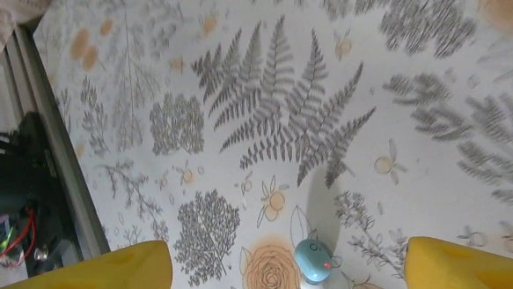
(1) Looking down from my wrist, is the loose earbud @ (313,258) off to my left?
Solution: no
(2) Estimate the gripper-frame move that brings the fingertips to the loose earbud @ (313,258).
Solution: right by 14 millimetres, down by 62 millimetres and forward by 58 millimetres
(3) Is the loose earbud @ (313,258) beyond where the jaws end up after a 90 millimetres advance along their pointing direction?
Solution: no
